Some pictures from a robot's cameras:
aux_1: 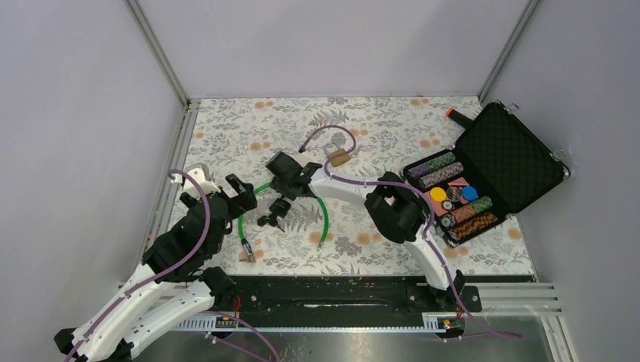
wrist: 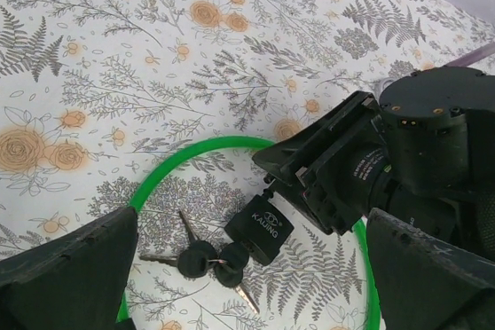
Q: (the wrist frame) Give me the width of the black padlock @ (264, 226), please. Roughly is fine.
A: approximately 5cm
